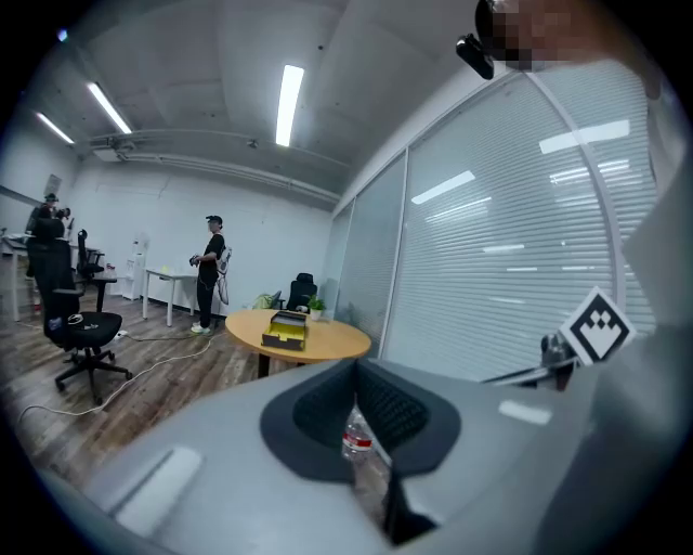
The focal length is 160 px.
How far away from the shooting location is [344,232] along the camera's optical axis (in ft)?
7.66

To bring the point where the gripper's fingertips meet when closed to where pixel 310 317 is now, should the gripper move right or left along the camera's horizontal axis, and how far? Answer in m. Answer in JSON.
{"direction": "left", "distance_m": 0.381}

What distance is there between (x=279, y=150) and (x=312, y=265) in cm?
233.9

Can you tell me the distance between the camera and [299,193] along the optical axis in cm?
316.2

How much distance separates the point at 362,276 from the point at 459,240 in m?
0.98

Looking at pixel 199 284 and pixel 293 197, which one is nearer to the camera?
pixel 199 284

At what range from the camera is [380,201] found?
1.50 metres

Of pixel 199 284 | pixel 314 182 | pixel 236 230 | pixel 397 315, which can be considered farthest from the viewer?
pixel 314 182

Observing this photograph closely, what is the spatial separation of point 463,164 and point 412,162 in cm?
55.5

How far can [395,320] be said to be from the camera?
40.45 inches

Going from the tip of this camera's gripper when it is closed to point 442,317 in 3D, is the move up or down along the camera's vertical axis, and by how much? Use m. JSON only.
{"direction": "down", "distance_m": 0.141}

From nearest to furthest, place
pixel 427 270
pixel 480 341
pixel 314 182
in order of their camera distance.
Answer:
pixel 480 341 → pixel 427 270 → pixel 314 182

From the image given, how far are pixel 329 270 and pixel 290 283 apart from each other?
3.094 feet

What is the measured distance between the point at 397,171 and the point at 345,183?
6.055 feet

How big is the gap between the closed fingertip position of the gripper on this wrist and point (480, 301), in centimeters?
70.4

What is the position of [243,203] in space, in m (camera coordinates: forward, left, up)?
(2.720, 2.097, 1.455)

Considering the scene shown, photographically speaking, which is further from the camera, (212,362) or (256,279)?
(256,279)

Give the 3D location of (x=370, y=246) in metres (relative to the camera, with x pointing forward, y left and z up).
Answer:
(1.525, -0.199, 0.290)

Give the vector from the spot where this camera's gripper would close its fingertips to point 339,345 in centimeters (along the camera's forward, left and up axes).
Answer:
(78.1, 6.7, -33.6)

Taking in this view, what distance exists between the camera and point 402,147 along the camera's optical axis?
123.1 cm

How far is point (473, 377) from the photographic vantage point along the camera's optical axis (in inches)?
19.83

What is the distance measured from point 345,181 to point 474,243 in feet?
9.56

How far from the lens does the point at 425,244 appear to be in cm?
91.5

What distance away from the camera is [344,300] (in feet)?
6.06

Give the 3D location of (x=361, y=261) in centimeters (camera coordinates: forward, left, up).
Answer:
(164.9, -11.5, 15.7)

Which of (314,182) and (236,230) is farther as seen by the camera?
(314,182)

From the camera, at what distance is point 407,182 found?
3.744 feet
